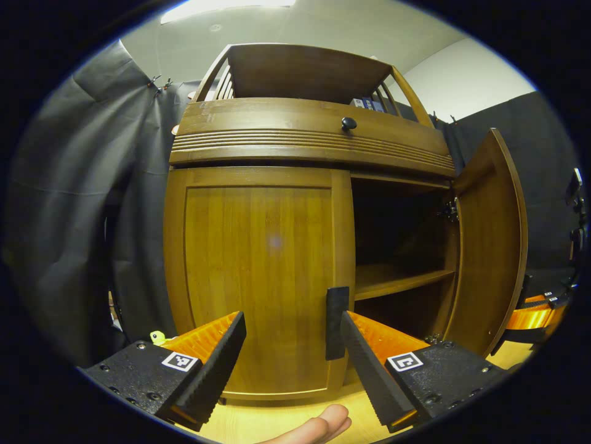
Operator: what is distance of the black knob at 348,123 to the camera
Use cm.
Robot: approx. 26.5 cm
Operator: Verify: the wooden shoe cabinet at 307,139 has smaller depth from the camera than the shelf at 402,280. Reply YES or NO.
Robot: YES
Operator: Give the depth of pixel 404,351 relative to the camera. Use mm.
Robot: approx. 72 mm
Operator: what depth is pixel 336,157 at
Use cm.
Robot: approx. 26.9 cm
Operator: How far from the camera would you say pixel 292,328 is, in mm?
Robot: approx. 239 mm
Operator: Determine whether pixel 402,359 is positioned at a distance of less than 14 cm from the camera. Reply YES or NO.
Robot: YES
